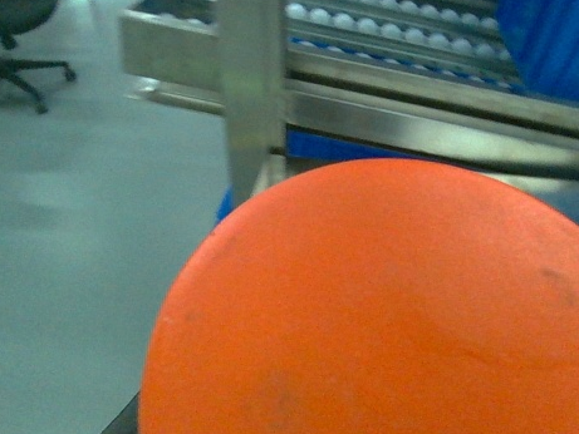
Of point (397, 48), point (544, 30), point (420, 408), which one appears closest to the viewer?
point (420, 408)

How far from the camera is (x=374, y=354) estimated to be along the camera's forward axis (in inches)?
2.60

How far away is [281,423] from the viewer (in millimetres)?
64

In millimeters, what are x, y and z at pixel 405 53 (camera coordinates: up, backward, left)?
(237, -709, -166)

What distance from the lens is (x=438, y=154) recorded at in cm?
56.8

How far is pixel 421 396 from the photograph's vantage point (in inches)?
2.50

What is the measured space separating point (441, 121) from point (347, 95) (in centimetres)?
10.8

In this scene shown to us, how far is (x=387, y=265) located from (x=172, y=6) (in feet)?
2.249

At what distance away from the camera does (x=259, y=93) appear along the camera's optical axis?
532mm

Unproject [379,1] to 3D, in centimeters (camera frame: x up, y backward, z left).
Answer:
(38.4, -87.1, -16.0)

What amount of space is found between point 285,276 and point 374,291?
0.013 m

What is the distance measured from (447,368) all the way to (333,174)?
0.035 meters

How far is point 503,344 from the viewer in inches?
2.58

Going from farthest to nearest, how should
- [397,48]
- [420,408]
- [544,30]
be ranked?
[397,48] > [544,30] > [420,408]

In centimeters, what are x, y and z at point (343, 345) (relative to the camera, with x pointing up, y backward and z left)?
(-1.7, -6.7, -0.7)

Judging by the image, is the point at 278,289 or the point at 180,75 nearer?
the point at 278,289

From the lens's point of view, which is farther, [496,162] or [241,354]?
[496,162]

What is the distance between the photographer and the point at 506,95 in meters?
0.552

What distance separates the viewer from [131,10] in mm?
561

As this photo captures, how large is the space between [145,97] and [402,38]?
0.391 metres

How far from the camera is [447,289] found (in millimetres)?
70

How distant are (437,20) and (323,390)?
35.16 inches

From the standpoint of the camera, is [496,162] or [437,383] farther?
[496,162]
